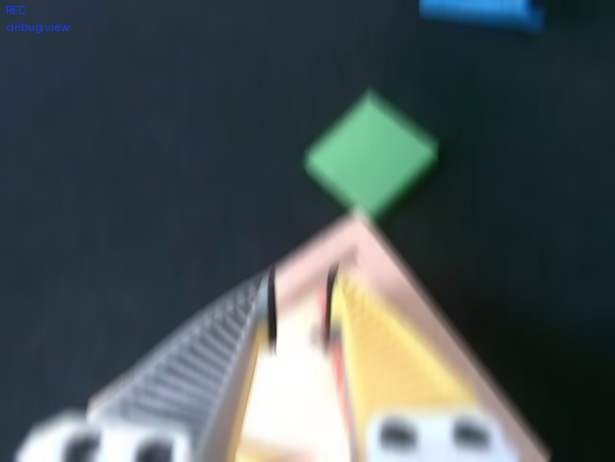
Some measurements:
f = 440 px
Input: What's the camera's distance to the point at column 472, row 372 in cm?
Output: ~13.5cm
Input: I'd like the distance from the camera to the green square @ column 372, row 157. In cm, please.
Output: ~15.7cm
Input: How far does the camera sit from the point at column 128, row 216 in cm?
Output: ~18.0cm
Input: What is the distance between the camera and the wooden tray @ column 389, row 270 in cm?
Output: ~14.8cm
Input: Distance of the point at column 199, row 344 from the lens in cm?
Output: ~9.9cm
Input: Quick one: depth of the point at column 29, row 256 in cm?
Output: ~18.7cm
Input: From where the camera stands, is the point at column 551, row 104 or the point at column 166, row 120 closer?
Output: the point at column 551, row 104
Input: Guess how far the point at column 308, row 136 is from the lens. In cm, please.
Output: ~17.0cm
